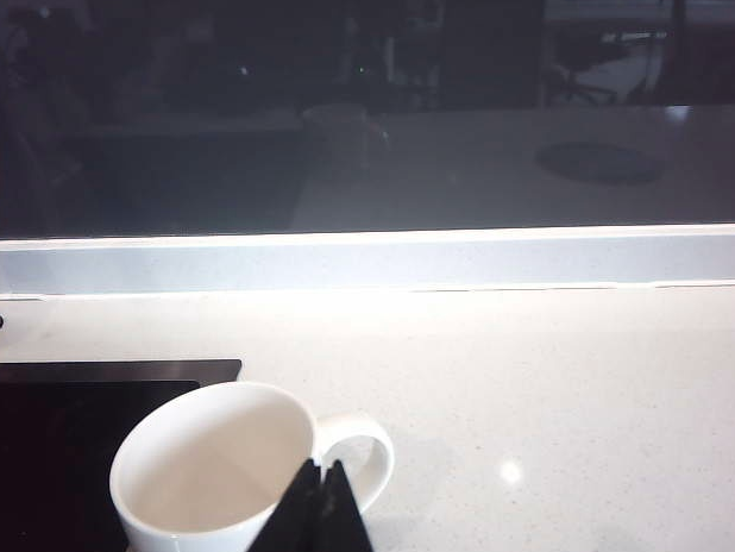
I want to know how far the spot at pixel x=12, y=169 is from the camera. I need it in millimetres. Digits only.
496
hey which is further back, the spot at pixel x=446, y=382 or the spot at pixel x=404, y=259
spot at pixel x=404, y=259
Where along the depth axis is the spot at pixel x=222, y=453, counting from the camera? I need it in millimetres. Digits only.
270
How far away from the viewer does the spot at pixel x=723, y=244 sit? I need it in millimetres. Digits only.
487
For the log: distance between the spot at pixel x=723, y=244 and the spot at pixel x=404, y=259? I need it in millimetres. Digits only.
288
